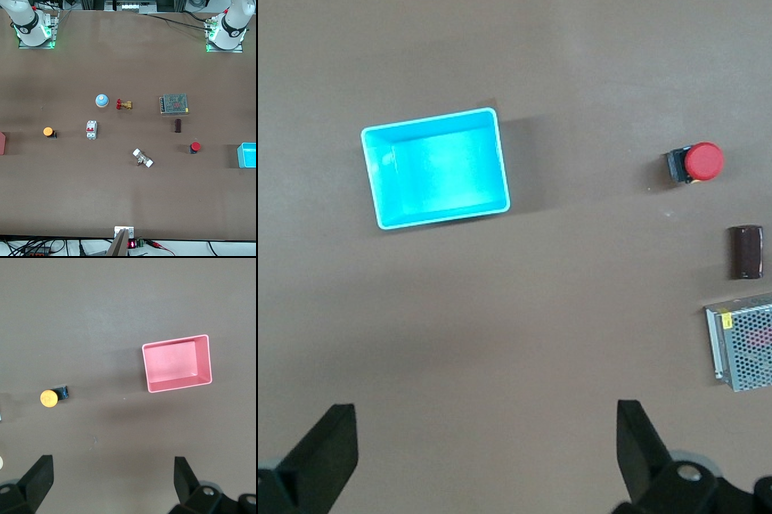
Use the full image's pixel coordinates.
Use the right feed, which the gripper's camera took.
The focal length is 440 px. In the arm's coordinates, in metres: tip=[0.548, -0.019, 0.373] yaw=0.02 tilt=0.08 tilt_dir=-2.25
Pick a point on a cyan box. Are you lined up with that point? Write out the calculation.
Cyan box: at (436, 169)
Going straight down, the gripper lands at: (524, 249)
Error right in the picture ≈ -0.104 m
Error up in the picture ≈ 0.099 m
Picture right, in the arm's axes = (cos(yaw), sin(yaw)) = (cos(0.02), sin(0.02)) = (1.000, 0.020)
Picture up, in the arm's axes = (-sin(yaw), cos(yaw)) = (-0.020, 1.000)
Move = error right × picture right + error up × picture up = -0.104 × (1.000, 0.020) + 0.099 × (-0.020, 1.000) = (-0.106, 0.097) m
New position = tip + move = (0.548, -0.019) + (-0.106, 0.097) = (0.442, 0.078) m
Length of the move = √((-0.106)² + 0.097²) = 0.144 m
Lined up (within 0.02 m)? 0.144 ≥ 0.02, so no
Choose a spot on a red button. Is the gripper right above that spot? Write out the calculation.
Red button: at (695, 164)
Going straight down, the gripper lands at: (524, 249)
Error right in the picture ≈ 0.179 m
Error up in the picture ≈ 0.096 m
Picture right, in the arm's axes = (cos(yaw), sin(yaw)) = (cos(0.02), sin(0.02)) = (1.000, 0.020)
Picture up, in the arm's axes = (-sin(yaw), cos(yaw)) = (-0.020, 1.000)
Move = error right × picture right + error up × picture up = 0.179 × (1.000, 0.020) + 0.096 × (-0.020, 1.000) = (0.177, 0.100) m
New position = tip + move = (0.548, -0.019) + (0.177, 0.100) = (0.725, 0.081) m
Length of the move = √(0.177² + 0.100²) = 0.203 m
Lined up (within 0.02 m)? 0.203 ≥ 0.02, so no
